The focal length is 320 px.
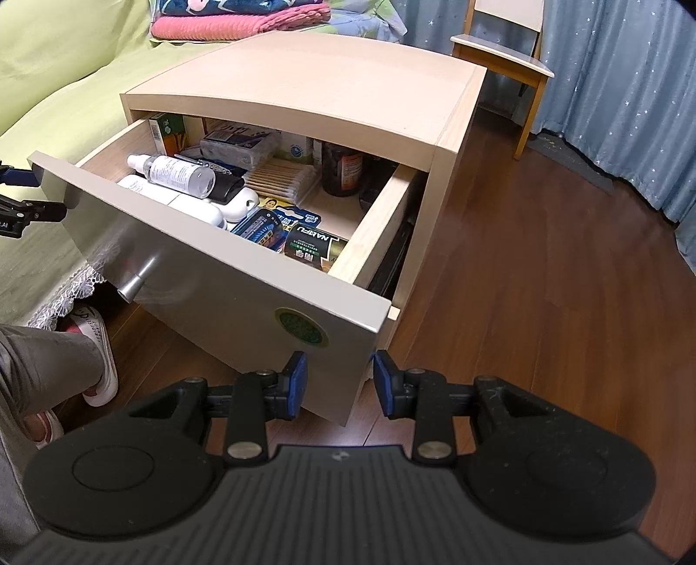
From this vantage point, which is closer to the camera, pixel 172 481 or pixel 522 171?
pixel 172 481

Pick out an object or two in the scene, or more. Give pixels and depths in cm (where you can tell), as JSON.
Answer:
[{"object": "dark bottles", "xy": [342, 167], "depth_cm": 30.2}, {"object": "round sticker", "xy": [302, 328]}]

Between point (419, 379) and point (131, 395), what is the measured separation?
65.1 centimetres

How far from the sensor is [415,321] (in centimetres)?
65.9

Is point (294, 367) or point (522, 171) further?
point (522, 171)

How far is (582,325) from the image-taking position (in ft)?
2.17

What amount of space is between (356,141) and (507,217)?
0.84 meters

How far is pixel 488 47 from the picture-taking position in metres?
0.87

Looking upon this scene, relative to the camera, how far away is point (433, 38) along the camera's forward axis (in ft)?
3.94

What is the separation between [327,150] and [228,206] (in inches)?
4.25

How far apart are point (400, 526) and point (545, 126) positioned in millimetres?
1808

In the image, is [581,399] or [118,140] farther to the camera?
[581,399]

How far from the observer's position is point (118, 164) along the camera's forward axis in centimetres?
29.5

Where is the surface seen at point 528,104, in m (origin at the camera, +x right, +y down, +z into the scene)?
(0.886, -0.815, 1.203)

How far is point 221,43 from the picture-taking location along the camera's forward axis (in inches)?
26.50

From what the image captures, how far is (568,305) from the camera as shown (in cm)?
70.0

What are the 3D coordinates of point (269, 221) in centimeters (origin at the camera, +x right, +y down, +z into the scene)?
(-6.4, -4.7, 27.8)

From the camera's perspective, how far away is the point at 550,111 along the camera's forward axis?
122.6 centimetres
